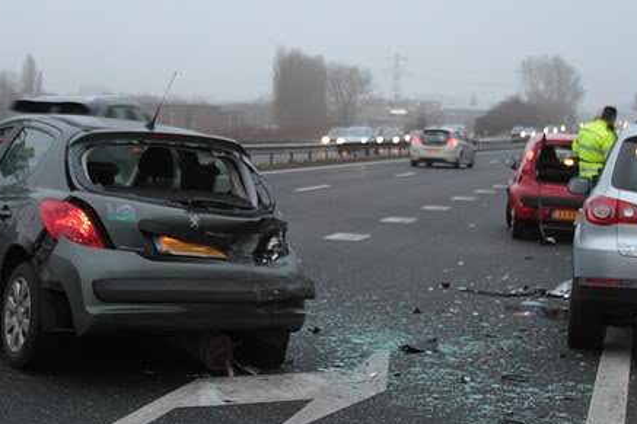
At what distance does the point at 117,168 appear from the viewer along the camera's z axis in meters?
6.18

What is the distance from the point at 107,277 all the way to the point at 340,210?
13.0 meters

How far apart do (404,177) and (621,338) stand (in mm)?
24399

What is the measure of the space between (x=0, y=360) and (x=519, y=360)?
10.7ft

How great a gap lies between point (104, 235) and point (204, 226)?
0.57 m

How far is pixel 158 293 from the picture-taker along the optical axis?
5.65 metres

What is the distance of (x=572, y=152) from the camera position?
47.4 ft

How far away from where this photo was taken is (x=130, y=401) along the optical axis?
17.9 feet

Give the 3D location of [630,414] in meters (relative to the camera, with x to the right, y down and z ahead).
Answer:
(1.65, 1.07, 5.39)

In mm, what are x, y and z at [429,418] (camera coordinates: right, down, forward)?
(569, 1061, 5267)

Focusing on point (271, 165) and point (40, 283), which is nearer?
point (40, 283)

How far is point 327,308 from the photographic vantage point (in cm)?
857

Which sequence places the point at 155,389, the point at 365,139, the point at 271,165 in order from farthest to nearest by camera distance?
the point at 365,139 > the point at 271,165 > the point at 155,389

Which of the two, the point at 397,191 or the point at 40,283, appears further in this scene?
the point at 397,191

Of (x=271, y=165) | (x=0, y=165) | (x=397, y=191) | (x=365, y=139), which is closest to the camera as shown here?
(x=0, y=165)

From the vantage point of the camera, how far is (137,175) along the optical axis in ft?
20.5

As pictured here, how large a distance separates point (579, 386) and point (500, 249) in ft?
23.7

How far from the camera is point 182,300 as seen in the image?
18.7 feet

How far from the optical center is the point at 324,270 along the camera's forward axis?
10.9 meters

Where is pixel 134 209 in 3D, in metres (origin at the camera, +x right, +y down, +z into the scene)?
(-1.03, -0.02, 5.77)

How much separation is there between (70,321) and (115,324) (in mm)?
333

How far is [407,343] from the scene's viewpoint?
23.6 feet
